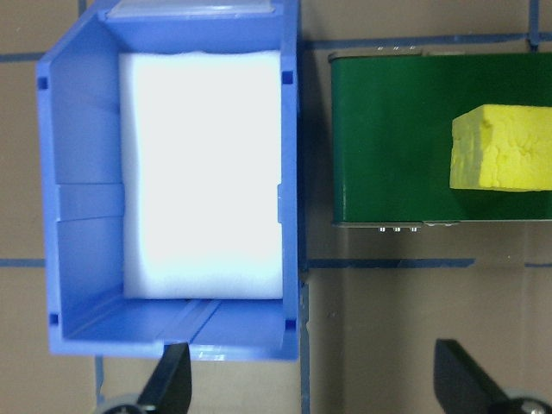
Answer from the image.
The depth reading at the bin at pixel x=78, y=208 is 34.1 centimetres.
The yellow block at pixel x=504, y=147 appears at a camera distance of 29.7 centimetres.
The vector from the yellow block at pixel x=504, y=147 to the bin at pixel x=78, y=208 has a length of 34.5 centimetres.
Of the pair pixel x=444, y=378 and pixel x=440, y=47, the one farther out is pixel x=440, y=47.
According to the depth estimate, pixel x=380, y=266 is 43.0 centimetres from the camera.
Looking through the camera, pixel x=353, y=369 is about 43.9 centimetres away.
